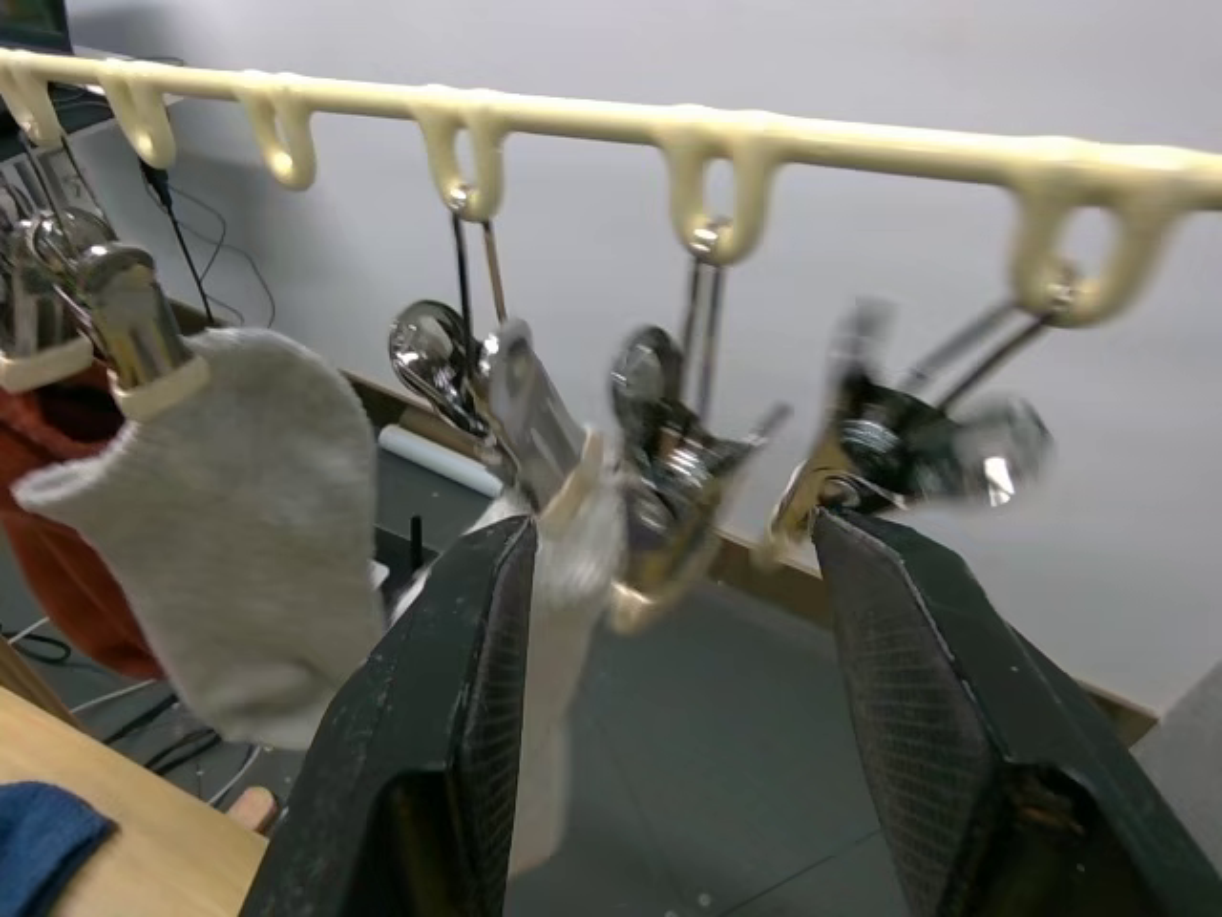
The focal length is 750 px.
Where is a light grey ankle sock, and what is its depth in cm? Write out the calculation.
Location: (226, 507)
Edges: (144, 629), (373, 439)
Apparent span = √((373 − 144)² + (629 − 439)²) = 298 px
Physical span ≈ 9.4 cm
Distance = focal length × physical span / apparent span = 750 × 9.4 / 298 = 23.7 cm
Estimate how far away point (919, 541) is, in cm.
8.4
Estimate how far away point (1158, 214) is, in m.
0.119
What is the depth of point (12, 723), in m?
0.321
